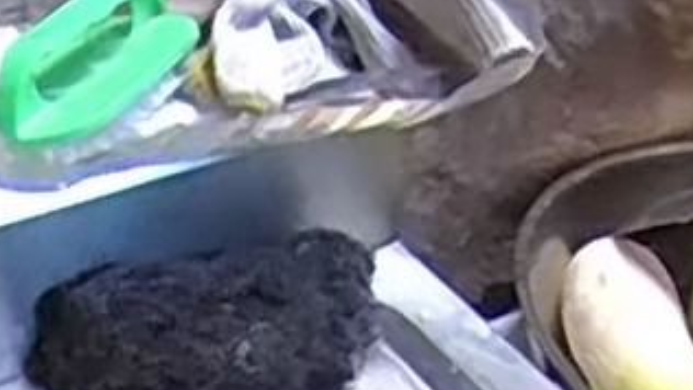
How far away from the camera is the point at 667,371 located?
0.772 metres

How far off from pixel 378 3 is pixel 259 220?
0.438ft

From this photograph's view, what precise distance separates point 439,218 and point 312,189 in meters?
0.152

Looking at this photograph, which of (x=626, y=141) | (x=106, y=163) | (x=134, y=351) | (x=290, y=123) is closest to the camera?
(x=106, y=163)

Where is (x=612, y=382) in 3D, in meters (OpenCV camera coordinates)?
(0.144, 0.101, 0.756)

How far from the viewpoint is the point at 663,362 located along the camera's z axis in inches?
30.55

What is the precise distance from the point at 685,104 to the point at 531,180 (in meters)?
0.140

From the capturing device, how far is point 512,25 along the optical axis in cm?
56.6

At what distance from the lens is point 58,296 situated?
61.5 centimetres

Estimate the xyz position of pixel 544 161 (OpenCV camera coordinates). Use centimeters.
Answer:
(12.6, -2.2, 88.1)

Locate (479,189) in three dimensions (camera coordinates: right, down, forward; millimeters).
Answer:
(83, -4, 865)

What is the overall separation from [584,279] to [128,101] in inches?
16.07

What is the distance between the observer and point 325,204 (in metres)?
0.712

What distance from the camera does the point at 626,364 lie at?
0.769 m

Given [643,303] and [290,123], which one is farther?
[643,303]

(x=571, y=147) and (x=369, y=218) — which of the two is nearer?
(x=369, y=218)

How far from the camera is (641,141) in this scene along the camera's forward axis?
922 millimetres

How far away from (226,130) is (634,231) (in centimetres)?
41.7

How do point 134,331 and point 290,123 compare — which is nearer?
point 290,123

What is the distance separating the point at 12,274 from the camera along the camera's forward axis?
2.151 feet

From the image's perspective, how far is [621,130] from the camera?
0.910 metres

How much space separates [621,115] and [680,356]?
187mm

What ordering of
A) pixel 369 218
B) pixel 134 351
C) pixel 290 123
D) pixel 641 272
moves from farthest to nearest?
pixel 641 272
pixel 369 218
pixel 134 351
pixel 290 123
